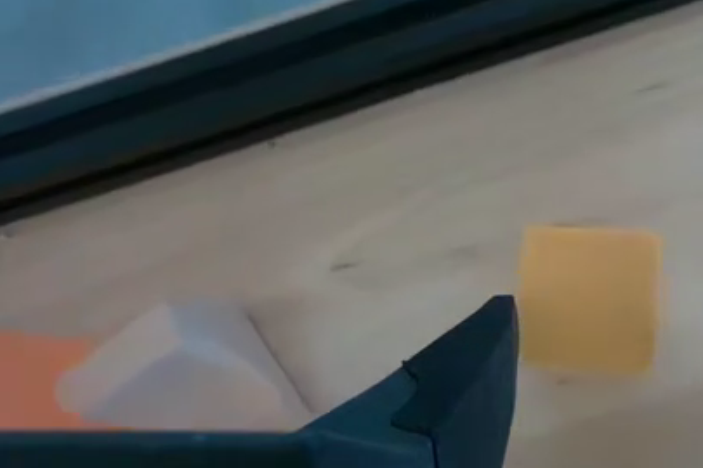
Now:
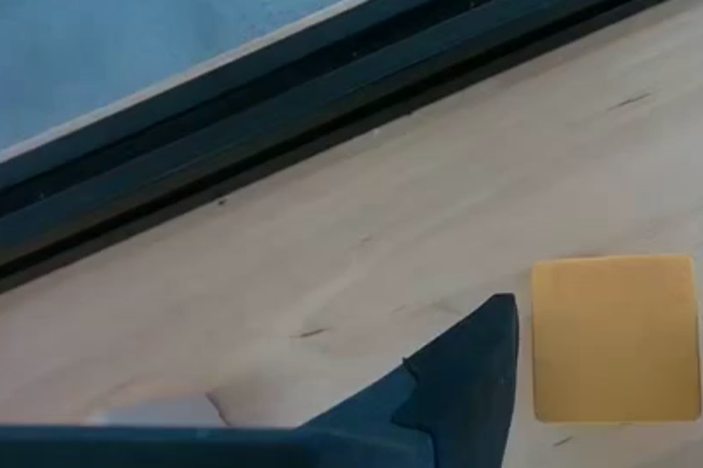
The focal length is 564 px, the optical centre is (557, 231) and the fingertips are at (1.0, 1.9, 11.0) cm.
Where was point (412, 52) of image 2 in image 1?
[457, 26]
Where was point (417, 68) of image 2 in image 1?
[461, 41]
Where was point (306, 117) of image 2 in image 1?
[354, 74]
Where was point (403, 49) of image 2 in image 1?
[451, 22]
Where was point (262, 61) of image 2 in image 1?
[309, 25]
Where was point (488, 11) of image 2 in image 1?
out of view
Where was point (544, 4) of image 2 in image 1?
out of view
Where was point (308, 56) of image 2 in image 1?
[354, 22]
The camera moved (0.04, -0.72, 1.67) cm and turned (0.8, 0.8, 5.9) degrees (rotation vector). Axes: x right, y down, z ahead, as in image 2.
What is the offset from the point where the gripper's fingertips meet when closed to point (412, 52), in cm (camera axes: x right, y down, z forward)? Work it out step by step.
In image 1: (457, 26)
Lens distortion: small, but there's too little parallax to triangulate reliably
Depth ≈ 13.5 cm
Right of the camera = (x − centre x) × depth ÷ focal length = (412 − 557) × 13.5 ÷ 564 = -3.5 cm
Down from the camera = (y − centre y) × depth ÷ focal length = (52 − 231) × 13.5 ÷ 564 = -4.3 cm
Offset = (right, down, depth) − fingertips = (-3.5, -4.3, 13.5) − (1.0, 1.9, 11.0) = (-4.5, -6.2, 2.5) cm
Would closing now pinch that exact spot? no
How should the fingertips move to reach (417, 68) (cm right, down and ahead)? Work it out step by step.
In image 1: (461, 41)
Lens distortion: small
Corrected for the turn = (461, 41) rotated by (-0.8, -0.8, -5.9) degrees = (435, 60)
Disparity in x = 435 − 417 = 18 px
Pixels from centre = 435 − 557 = -122 px
Depth = (focal length × move right − pixels from centre × move ahead) ÷ disparity = (564 × 0.04 − (-122) × 1.67) ÷ 18 = (22.56 − (-203.74)) ÷ 18 = 226.3 ÷ 18 = 12.6 cm
Right of the camera = (x − centre x) × depth ÷ focal length = (417 − 557) × 12.6 ÷ 564 = -3.1 cm
Down from the camera = (y − centre y) × depth ÷ focal length = (68 − 231) × 12.6 ÷ 564 = -3.6 cm
Offset = (right, down, depth) − fingertips = (-3.1, -3.6, 12.6) − (1.0, 1.9, 11.0) = (-4.1, -5.5, 1.6) cm
Would closing now pinch that exact spot? no
